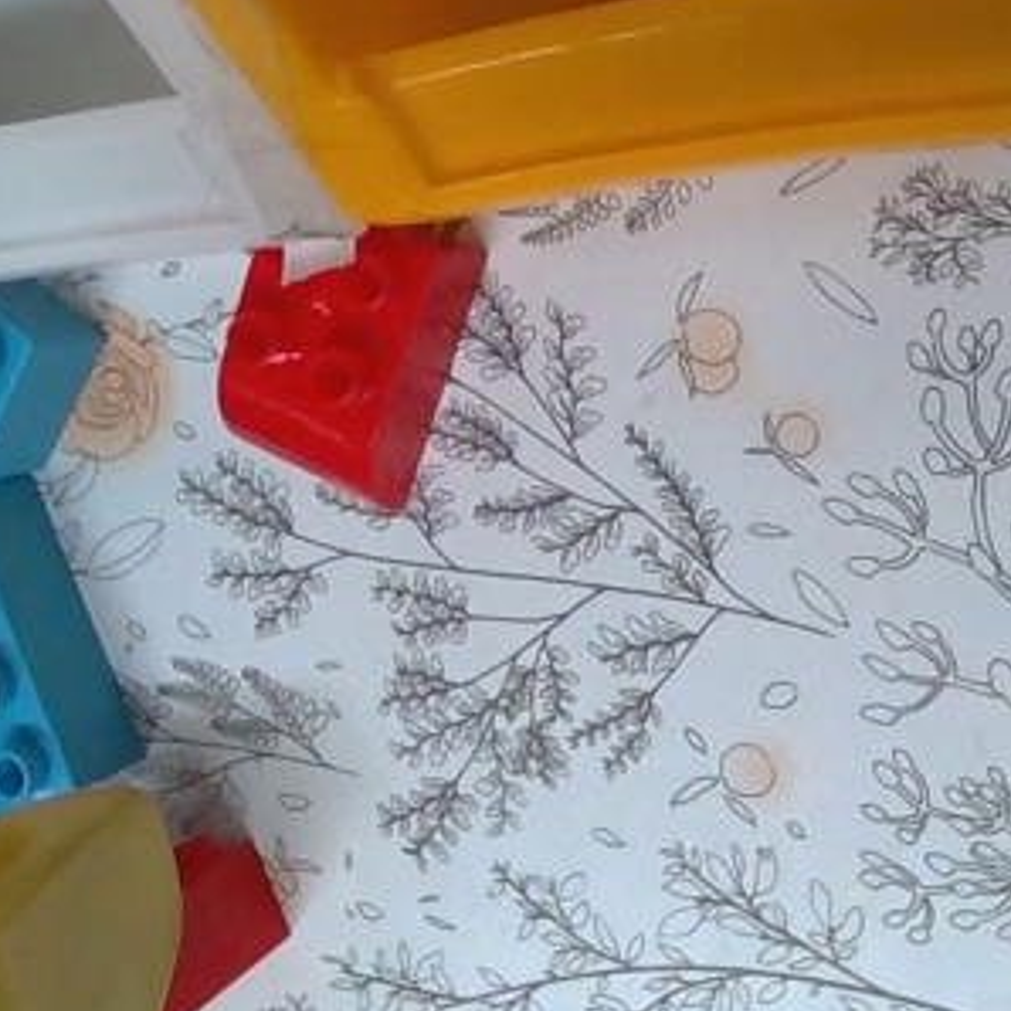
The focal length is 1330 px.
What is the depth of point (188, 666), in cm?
24.7
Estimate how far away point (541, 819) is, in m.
0.224
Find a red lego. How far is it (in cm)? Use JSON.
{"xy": [337, 357], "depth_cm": 20.7}
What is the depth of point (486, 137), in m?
0.178
